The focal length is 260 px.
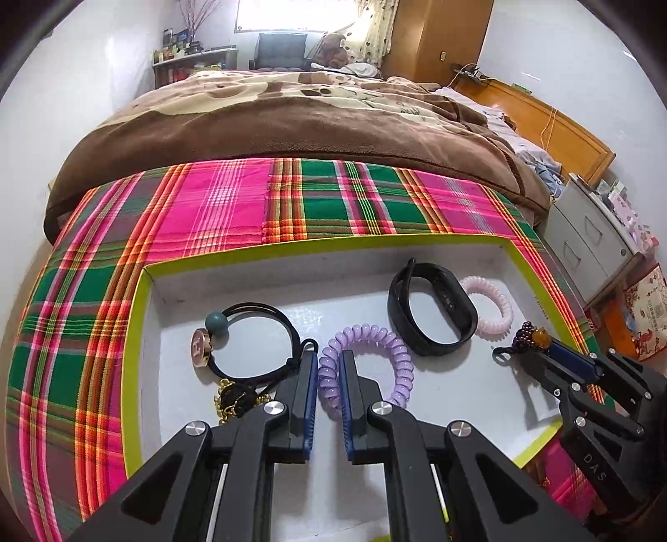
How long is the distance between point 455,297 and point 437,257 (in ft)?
0.115

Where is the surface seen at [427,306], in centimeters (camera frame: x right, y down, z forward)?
(6.5, 1.0, 16.5)

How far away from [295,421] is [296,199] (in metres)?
0.190

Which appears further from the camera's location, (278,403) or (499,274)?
(499,274)

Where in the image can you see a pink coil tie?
[504, 307]

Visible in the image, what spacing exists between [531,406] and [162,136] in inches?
29.12

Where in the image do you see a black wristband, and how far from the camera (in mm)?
(448,294), 158 mm

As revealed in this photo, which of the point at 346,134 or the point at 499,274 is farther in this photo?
the point at 346,134

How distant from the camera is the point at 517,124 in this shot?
1.028 m

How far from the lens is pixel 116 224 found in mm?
174

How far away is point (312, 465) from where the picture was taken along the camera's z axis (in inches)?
3.95

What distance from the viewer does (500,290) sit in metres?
0.177

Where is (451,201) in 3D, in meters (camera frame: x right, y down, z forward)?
(0.142, -0.106, 0.264)

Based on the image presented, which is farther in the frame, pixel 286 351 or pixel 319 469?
pixel 286 351

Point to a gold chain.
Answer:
[234, 400]

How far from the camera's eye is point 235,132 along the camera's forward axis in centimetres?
46.5

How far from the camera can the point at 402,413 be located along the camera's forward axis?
0.236 feet

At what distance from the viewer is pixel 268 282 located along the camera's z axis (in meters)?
0.148

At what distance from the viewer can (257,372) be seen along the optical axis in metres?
0.124

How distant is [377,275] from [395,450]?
0.123 meters

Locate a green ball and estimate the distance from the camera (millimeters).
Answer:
[217, 325], 127 millimeters

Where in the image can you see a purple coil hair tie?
(392, 346)
